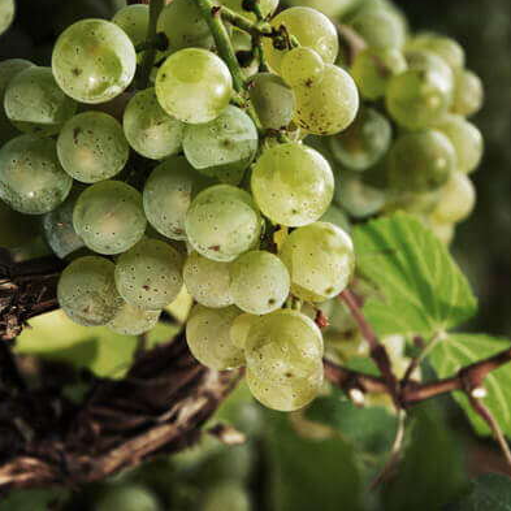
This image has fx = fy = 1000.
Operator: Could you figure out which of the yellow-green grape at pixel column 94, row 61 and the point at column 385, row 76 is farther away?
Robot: My answer is the point at column 385, row 76.
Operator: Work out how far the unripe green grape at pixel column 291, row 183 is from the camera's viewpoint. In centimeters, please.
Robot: The depth is 15.9 centimeters.
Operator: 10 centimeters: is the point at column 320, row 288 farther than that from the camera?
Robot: yes
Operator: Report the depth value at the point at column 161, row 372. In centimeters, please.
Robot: Roughly 21.8 centimeters.
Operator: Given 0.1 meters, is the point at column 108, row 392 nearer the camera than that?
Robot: no
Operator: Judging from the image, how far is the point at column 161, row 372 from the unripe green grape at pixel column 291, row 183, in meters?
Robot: 0.074 meters
